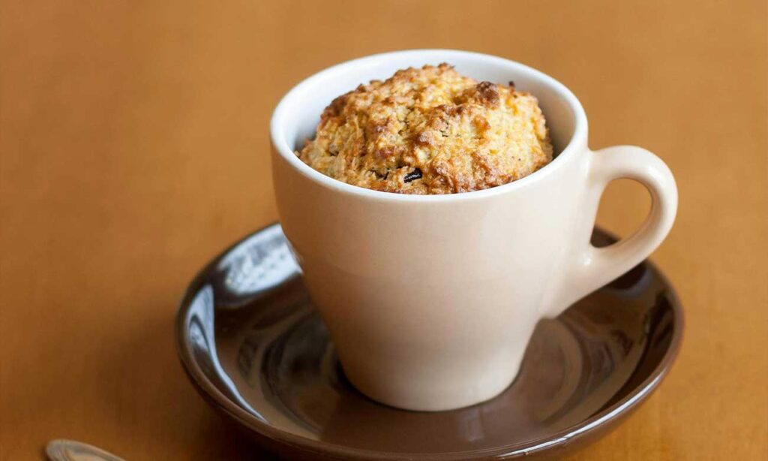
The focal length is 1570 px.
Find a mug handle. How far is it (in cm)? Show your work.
Pixel: (630, 248)
Edge pixels: (556, 315), (652, 154)
Apparent size = √((652 − 556)² + (315 − 154)²) = 187 px
True size ≈ 5.3 cm
Depth = focal length × true size ÷ apparent size = 1570 × 5.3 ÷ 187 = 44.5 cm
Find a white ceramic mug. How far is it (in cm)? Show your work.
Pixel: (452, 250)
Edge pixels: (301, 268), (676, 203)
Apparent size = √((676 − 301)² + (268 − 203)²) = 381 px
True size ≈ 10.5 cm
Depth = focal length × true size ÷ apparent size = 1570 × 10.5 ÷ 381 = 43.3 cm
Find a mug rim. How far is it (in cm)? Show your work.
Pixel: (391, 196)
Edge pixels: (269, 131), (585, 122)
Apparent size = √((585 − 269)² + (131 − 122)²) = 316 px
True size ≈ 8.7 cm
Depth = focal length × true size ÷ apparent size = 1570 × 8.7 ÷ 316 = 43.2 cm
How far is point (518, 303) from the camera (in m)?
0.434
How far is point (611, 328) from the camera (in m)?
0.472
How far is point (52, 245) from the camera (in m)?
0.554
